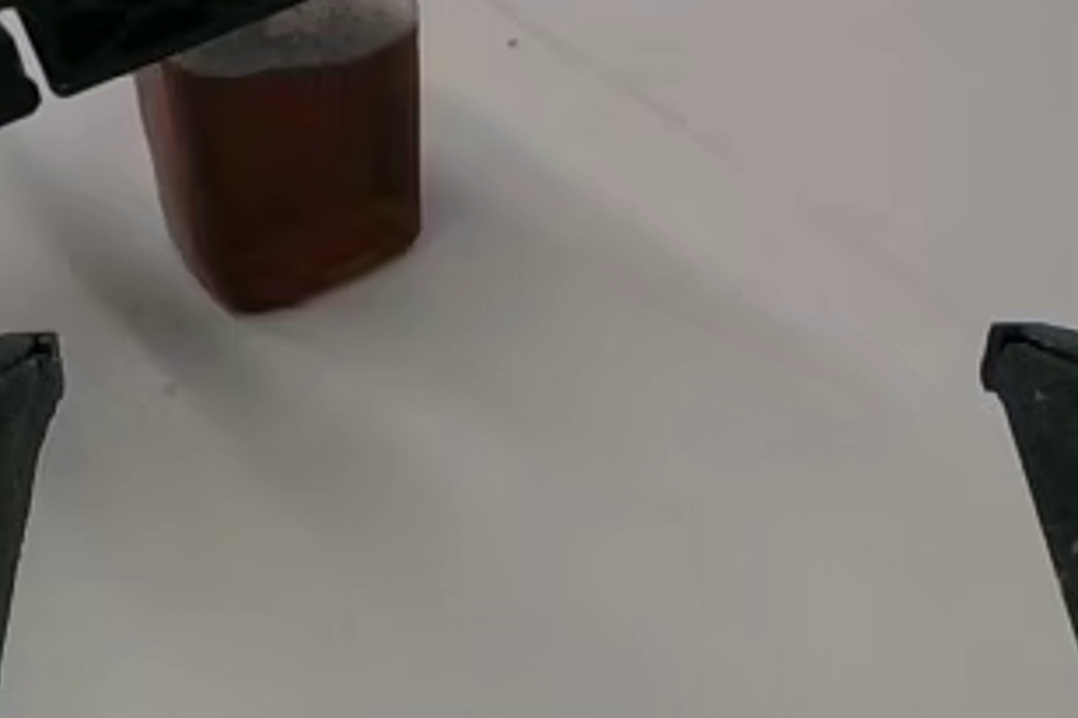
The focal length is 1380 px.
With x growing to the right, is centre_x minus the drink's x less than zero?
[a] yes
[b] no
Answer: [b] no
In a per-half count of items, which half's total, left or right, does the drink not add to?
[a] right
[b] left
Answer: [a] right
